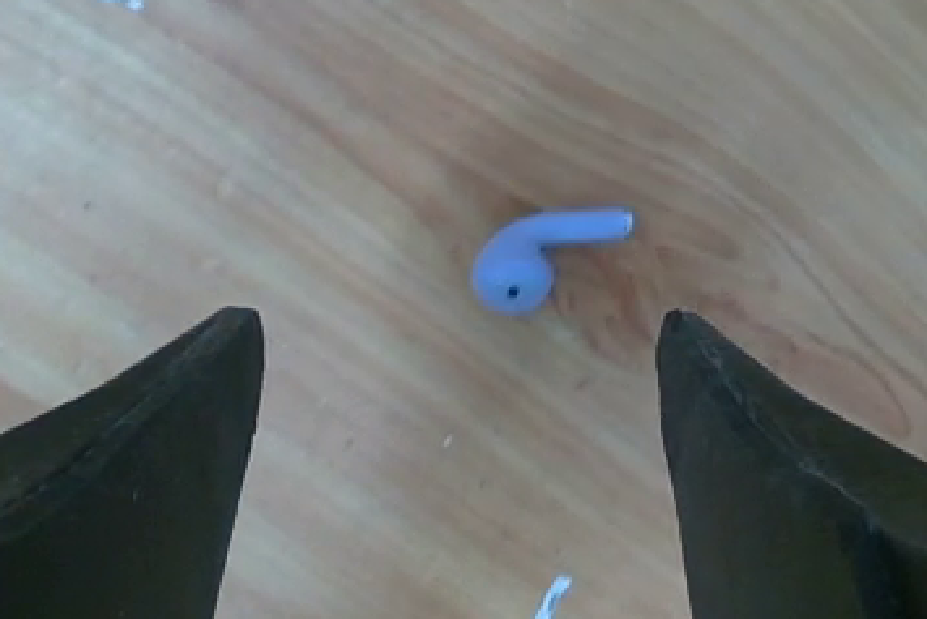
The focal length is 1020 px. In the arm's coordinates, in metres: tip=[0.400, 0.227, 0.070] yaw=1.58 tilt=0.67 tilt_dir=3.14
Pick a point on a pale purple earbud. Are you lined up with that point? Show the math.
Pale purple earbud: pixel (513, 275)
Going straight down, the gripper lands at: (465, 251)
Offset right in the image ≈ 0.010 m
Offset up in the image ≈ -0.004 m
Image right, in the arm's axes = (cos(yaw), sin(yaw)) = (cos(1.58), sin(1.58)) = (-0.009, 1.000)
Image up, in the arm's axes = (-sin(yaw), cos(yaw)) = (-1.000, -0.009)
Move = offset right × image right + offset up × image up = 0.010 × (-0.009, 1.000) + (-0.004) × (-1.000, -0.009) = (0.004, 0.010) m
Goal = tip + move = (0.400, 0.227) + (0.004, 0.010) = (0.404, 0.237) m
Length of the move = √(0.004² + 0.010²) = 0.011 m
Lined up (within 0.02 m)? 0.011 < 0.02, so yes
